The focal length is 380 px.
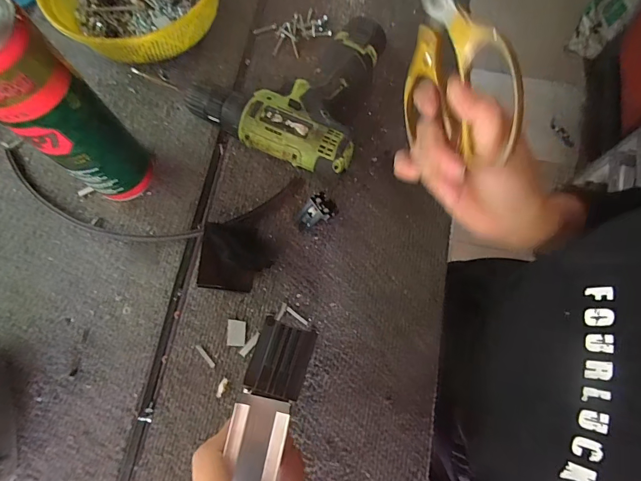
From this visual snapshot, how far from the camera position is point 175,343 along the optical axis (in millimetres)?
364

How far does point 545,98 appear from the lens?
1.498m

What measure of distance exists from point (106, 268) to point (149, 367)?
0.107 m

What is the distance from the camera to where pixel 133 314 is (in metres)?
0.366

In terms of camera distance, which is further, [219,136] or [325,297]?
[219,136]

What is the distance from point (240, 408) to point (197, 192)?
239mm

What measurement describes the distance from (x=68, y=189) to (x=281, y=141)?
234mm

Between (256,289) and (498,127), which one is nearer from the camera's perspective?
(498,127)

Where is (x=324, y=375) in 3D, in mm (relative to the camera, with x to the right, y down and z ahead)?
(4, 127, 359)

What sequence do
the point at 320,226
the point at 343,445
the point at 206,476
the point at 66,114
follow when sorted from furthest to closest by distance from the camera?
the point at 320,226
the point at 343,445
the point at 66,114
the point at 206,476

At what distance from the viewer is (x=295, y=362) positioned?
239 millimetres

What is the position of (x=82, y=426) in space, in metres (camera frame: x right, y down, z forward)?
(-0.211, 0.165, 0.337)

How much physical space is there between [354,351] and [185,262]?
0.191m

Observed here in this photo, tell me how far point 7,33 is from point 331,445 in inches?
15.10

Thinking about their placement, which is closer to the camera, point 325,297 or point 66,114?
point 66,114

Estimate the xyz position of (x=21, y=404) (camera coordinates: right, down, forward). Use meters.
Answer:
(-0.269, 0.147, 0.342)

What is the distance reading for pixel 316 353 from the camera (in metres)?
0.364

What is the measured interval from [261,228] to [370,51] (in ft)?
0.743

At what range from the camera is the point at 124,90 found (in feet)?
1.448

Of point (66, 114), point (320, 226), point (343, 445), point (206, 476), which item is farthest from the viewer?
point (320, 226)

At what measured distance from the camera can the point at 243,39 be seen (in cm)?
47.0

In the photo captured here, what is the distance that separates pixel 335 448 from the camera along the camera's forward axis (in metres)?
0.341

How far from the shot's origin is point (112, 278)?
14.82 inches
